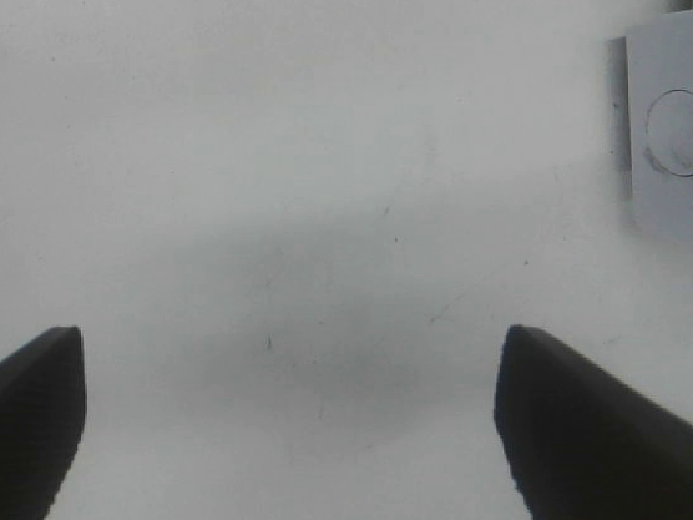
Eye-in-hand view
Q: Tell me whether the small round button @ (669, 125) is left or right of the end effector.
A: right
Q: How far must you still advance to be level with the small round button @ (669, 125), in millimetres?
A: roughly 153 millimetres
